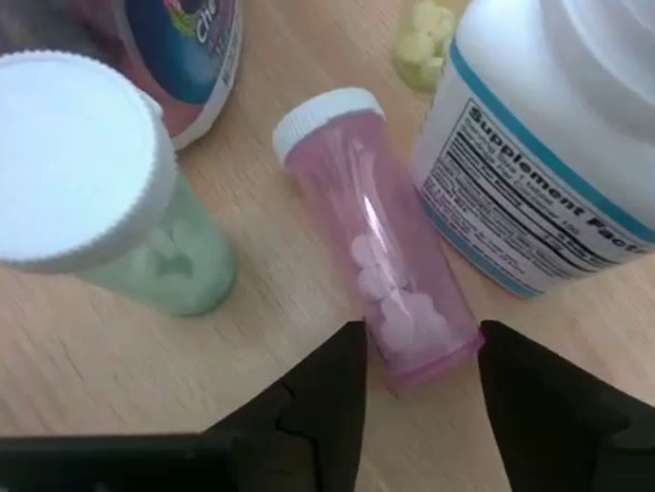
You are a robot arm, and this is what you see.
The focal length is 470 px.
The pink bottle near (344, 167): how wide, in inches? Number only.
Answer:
0.8
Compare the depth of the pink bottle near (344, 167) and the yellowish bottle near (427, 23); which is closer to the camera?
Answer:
pink bottle
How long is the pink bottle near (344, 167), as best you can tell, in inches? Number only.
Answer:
2.5
